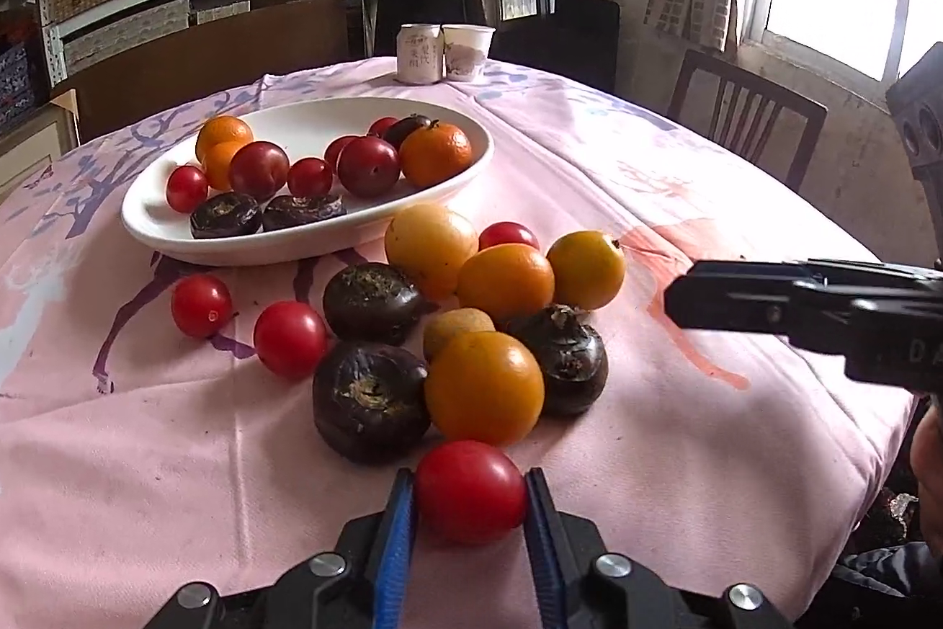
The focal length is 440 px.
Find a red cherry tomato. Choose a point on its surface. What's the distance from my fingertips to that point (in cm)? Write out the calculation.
Where the fingertips would meet: at (467, 489), depth: about 13.1 cm
Red cherry tomato: at (472, 491), depth: about 10.8 cm
Ahead = object depth - fingertip depth = 10.8 - 13.1 = -2.3 cm
Right of the fingertips: about 0.1 cm
Down from the fingertips: about -0.6 cm
Straight-line distance = sqrt(ahead^2 + right^2 + down^2) = sqrt((-2.3)^2 + 0.1^2 + (-0.6)^2) = 2.4 cm
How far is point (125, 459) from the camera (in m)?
0.134
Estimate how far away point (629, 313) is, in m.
0.202
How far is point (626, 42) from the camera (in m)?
1.278
